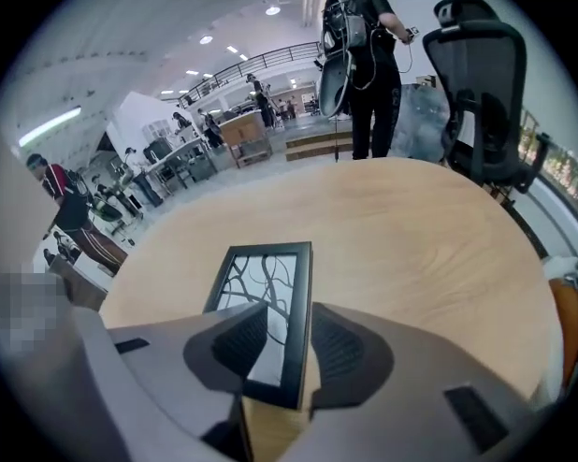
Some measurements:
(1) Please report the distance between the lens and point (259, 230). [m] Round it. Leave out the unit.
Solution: 0.21
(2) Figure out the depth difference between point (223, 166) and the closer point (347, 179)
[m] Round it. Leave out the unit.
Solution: 2.18
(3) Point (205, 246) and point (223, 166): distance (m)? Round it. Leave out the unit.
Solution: 2.77
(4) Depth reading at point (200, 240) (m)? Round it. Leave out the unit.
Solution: 0.23
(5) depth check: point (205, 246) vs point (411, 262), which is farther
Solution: point (205, 246)
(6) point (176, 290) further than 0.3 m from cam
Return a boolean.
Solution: False
